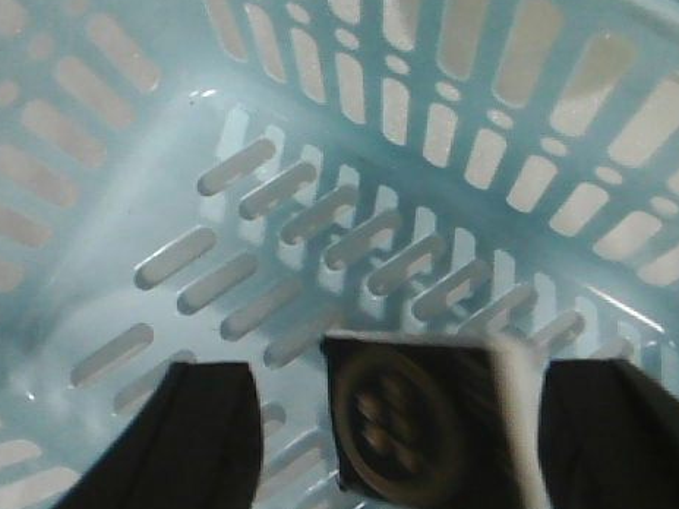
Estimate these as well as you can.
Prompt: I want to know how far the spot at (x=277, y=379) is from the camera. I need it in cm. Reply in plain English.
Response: Measured from the camera, the spot at (x=277, y=379) is 30.0 centimetres away.

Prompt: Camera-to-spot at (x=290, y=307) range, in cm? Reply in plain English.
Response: The z-distance from the camera to the spot at (x=290, y=307) is 30.8 centimetres.

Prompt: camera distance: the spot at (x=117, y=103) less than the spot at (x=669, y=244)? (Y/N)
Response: N.

